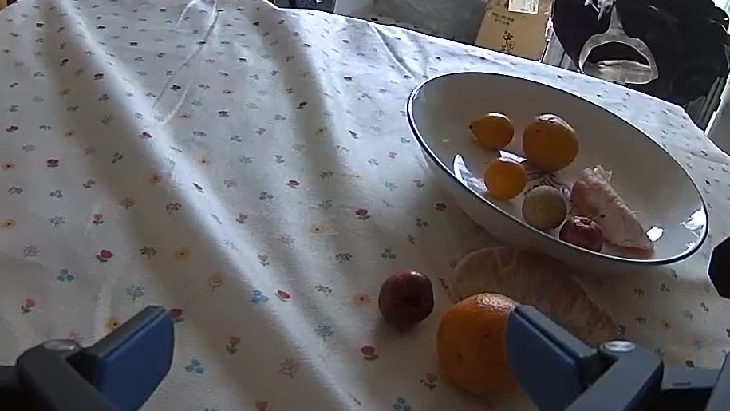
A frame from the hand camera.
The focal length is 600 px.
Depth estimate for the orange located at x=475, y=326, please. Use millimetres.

223 mm

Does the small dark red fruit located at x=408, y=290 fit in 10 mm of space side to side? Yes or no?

no

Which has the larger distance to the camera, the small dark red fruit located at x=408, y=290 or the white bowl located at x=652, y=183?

the white bowl

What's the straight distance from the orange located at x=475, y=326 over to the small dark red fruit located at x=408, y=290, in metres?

0.040 m

